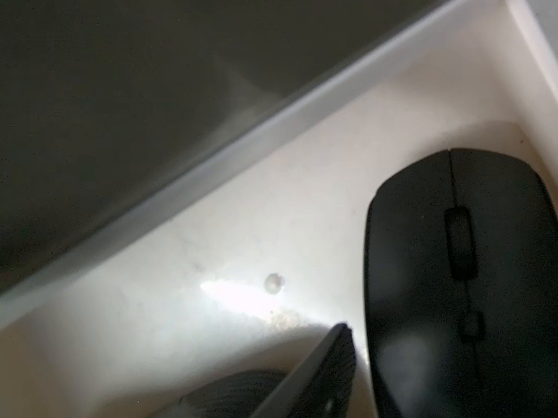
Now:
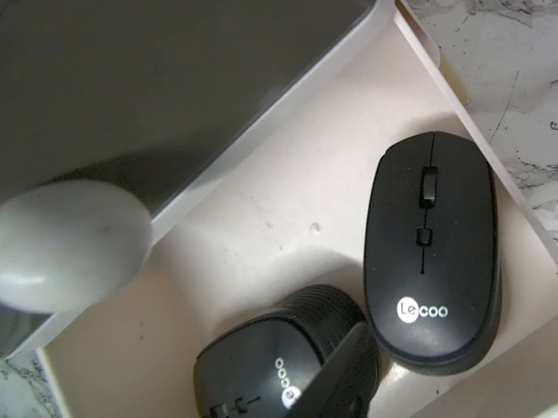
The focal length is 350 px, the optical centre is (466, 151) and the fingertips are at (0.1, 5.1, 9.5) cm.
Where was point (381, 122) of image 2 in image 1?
[397, 132]
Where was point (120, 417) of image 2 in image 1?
out of view
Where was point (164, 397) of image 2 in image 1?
out of view
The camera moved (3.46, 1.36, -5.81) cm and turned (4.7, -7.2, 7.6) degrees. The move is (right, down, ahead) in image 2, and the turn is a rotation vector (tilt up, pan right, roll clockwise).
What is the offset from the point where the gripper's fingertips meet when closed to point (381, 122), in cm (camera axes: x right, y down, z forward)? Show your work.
In image 1: (397, 132)
Lens distortion: small
Without the rotation = (397, 132) rotated by (-4.7, 7.2, -7.6) degrees = (442, 167)
Shift in x = 442 − 381 = 61 px
Pixels from centre = 442 − 466 = -24 px
Depth = (focal length × move right − pixels from centre × move ahead) ÷ shift = (350 × 3.46 − (-24) × (-5.81)) ÷ 61 = (1211 − 139.44) ÷ 61 = 1071.56 ÷ 61 = 17.6 cm
Right of the camera = (x − centre x) × depth ÷ focal length = (381 − 466) × 17.6 ÷ 350 = -4.3 cm
Down from the camera = (y − centre y) × depth ÷ focal length = (122 − 151) × 17.6 ÷ 350 = -1.5 cm
From the fingertips = (right, down, depth) − fingertips = (-4.3, -1.5, 17.6) − (0.1, 5.1, 9.5) = (-4.4, -6.6, 8.1) cm
Between the fingers? no
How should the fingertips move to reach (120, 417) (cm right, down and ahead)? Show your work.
In image 1: out of view, so can't triangulate
Depth by eye ≈ 14.2 cm
Right of the camera ≈ -14.1 cm
Down from the camera ≈ 10.1 cm
From the fingertips = (right, down, depth) − fingertips = (-14.1, 10.1, 14.2) − (0.1, 5.1, 9.5) = (-14.2, 5.0, 4.7) cm
Between the fingers? no
